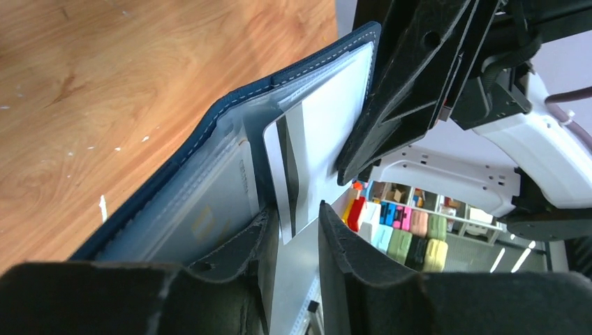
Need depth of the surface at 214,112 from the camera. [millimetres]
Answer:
91 mm.
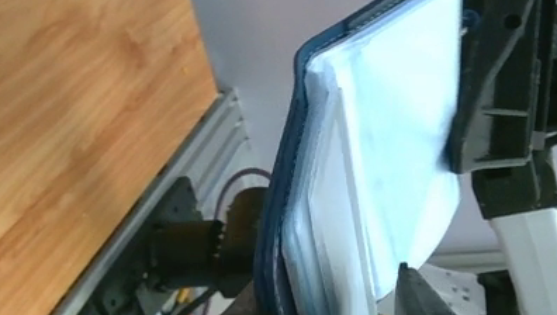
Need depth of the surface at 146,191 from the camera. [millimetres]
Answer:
594 mm.
